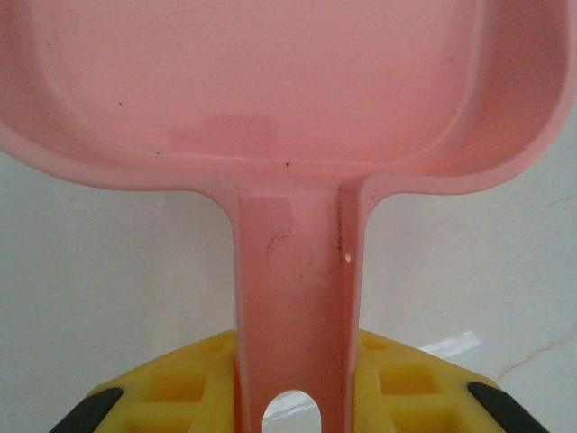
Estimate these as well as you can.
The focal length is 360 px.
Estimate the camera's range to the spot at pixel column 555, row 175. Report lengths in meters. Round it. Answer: 0.21m
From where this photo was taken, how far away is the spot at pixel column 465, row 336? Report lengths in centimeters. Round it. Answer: 18cm
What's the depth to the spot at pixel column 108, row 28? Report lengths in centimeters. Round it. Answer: 9cm
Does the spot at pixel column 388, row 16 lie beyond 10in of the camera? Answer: No
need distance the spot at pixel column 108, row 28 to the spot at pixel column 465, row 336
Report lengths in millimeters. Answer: 203mm
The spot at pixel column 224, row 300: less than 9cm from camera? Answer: No
